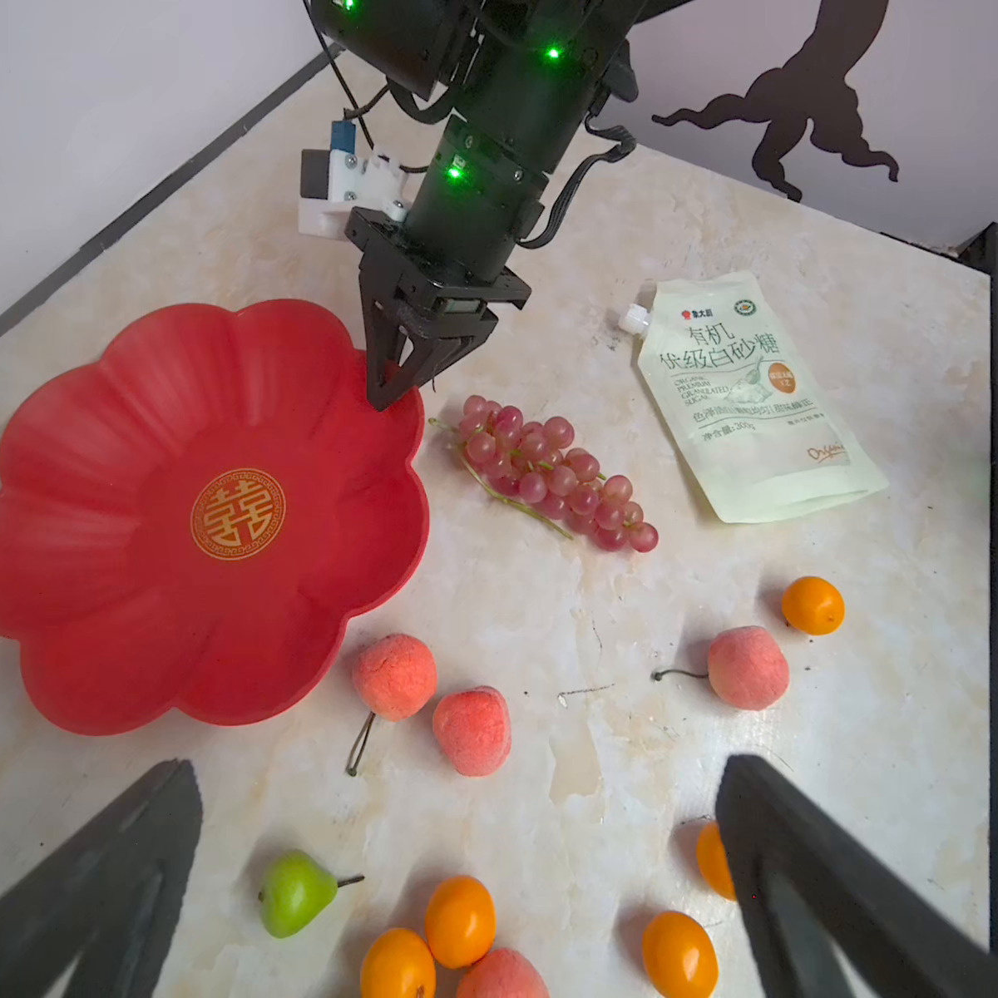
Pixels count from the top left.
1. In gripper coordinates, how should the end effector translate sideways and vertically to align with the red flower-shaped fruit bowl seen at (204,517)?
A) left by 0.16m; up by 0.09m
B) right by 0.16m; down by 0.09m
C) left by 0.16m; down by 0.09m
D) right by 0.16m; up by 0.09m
C) left by 0.16m; down by 0.09m
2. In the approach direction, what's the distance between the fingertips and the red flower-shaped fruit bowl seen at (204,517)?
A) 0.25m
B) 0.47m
A) 0.25m
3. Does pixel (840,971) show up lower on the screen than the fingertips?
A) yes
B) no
A) yes
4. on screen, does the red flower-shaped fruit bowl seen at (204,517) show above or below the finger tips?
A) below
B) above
B) above
